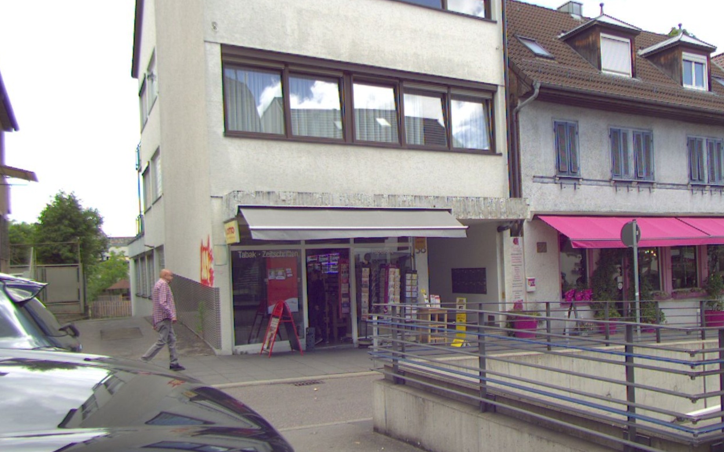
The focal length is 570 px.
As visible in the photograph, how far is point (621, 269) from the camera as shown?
1729cm

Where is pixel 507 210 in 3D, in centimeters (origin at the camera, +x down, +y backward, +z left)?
(-35, -1403, -360)

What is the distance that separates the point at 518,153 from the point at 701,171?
27.0ft

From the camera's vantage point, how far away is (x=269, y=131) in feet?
41.6

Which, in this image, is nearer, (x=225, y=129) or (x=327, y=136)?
(x=225, y=129)

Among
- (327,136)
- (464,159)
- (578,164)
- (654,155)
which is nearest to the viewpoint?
(327,136)

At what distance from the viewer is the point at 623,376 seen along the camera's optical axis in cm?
664

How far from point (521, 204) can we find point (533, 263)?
2188 mm

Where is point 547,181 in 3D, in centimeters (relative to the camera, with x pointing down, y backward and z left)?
(-121, -1603, -524)

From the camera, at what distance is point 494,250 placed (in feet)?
49.9

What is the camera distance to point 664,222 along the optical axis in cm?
1708

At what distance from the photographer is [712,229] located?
56.5 feet

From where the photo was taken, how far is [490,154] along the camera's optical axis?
1507cm

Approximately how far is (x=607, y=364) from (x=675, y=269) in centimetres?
1770

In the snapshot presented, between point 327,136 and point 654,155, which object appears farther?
point 654,155

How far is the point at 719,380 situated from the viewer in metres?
7.53

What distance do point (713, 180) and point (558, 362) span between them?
1692 cm

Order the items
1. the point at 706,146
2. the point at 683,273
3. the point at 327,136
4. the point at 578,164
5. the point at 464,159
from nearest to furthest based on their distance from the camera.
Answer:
the point at 327,136, the point at 464,159, the point at 578,164, the point at 706,146, the point at 683,273

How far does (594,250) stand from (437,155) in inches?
241

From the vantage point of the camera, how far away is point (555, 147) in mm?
16213

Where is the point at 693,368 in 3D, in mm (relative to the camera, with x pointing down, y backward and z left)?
(1821, -7281, -4415)

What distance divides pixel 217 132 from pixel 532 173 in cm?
862

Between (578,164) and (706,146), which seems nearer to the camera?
(578,164)
